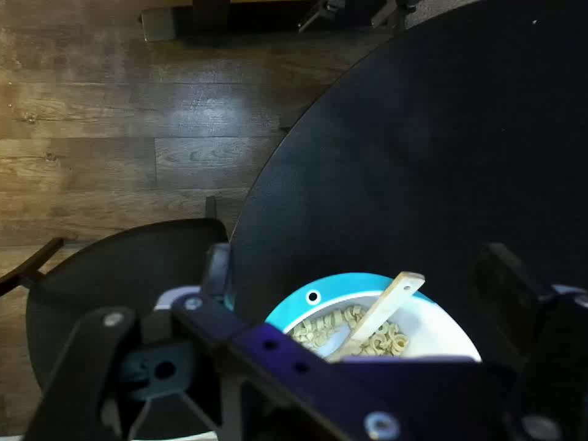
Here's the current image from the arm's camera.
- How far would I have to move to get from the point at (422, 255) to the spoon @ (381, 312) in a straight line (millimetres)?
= 184
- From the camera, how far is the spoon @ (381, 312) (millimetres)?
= 489
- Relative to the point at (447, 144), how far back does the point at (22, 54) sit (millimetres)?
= 695
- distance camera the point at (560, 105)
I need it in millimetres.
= 636
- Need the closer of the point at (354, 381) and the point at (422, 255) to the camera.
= point at (354, 381)
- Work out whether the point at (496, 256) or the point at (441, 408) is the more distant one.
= point at (496, 256)
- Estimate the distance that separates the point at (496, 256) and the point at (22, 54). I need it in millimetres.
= 1550
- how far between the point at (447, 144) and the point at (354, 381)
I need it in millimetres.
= 592
